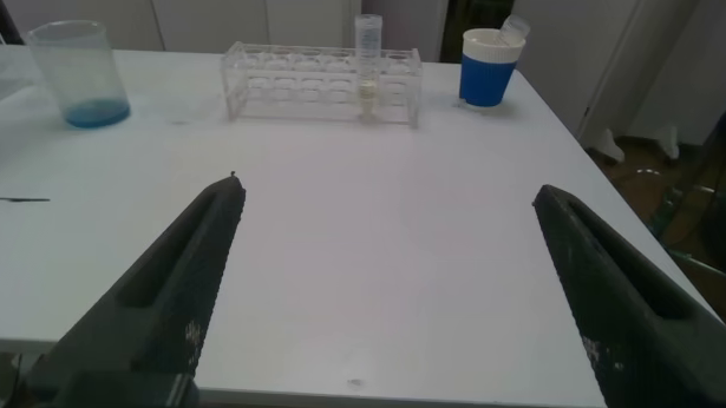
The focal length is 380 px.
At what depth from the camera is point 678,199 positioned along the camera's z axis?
1.024 m

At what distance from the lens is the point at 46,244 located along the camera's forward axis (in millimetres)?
305

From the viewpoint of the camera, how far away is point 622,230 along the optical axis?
34.8 centimetres

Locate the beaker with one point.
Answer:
(83, 72)

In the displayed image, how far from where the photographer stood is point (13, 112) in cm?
48.0

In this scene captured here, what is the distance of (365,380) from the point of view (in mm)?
230

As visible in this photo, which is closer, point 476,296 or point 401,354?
point 401,354

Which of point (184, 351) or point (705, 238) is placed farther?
point (705, 238)

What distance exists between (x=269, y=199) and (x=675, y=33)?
190.8 cm

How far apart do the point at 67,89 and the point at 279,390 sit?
0.420 m

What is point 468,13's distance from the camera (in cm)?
239.0

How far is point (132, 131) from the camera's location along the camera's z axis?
454 millimetres

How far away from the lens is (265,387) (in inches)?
8.82

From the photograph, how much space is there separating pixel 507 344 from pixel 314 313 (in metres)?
0.131

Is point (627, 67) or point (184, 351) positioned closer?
point (184, 351)

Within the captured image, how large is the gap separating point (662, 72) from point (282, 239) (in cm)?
198.2

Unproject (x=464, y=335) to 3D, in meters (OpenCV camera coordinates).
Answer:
(0.068, 0.089, 0.258)

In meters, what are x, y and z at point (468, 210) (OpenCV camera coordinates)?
(0.099, 0.006, 0.363)
